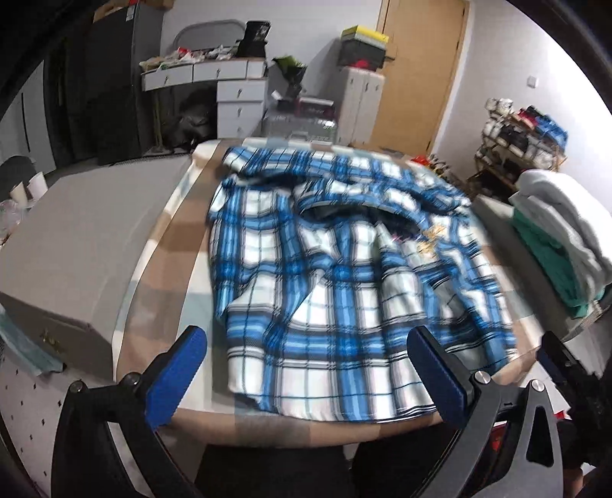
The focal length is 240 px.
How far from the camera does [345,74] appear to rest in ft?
3.480

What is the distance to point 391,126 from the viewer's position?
1726mm

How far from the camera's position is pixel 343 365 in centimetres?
16.3

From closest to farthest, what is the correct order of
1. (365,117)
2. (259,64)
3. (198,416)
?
(198,416) → (259,64) → (365,117)

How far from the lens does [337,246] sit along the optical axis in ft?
0.833

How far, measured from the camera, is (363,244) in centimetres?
25.3

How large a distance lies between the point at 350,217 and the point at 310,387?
0.652 ft

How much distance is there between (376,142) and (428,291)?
201.3 centimetres

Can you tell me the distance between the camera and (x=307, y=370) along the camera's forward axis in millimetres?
159

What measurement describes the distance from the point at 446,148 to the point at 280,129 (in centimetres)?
156.7

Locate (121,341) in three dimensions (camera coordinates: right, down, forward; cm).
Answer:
(-15.7, 6.7, 14.5)

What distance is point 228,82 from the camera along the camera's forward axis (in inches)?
39.56

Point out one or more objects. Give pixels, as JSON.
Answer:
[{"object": "grey box-like block", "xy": [77, 245]}, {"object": "wooden door", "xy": [421, 69]}, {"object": "cluttered rack", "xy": [524, 138]}]

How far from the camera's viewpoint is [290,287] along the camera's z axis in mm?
208

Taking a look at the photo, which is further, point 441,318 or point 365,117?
point 365,117

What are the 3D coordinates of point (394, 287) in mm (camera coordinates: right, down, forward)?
(80, 24, 207)

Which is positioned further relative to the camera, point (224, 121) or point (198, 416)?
point (224, 121)

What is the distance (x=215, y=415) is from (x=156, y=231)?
0.688 ft
